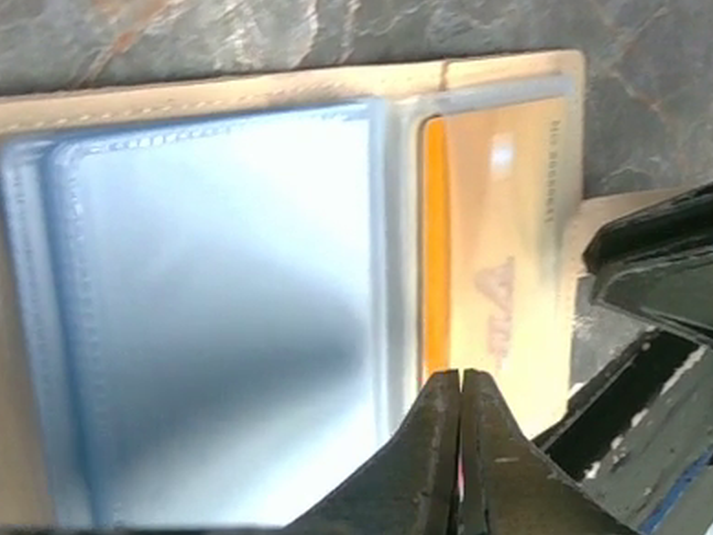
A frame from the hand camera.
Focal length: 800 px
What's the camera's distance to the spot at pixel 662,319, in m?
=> About 0.187 m.
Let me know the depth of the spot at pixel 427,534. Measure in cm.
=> About 7.6 cm.
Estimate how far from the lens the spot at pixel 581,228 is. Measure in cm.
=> About 20.3 cm.
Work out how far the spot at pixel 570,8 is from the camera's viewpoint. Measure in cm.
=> About 19.1 cm.
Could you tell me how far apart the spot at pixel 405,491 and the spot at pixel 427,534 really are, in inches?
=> About 0.5 in.
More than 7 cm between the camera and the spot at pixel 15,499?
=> Yes.
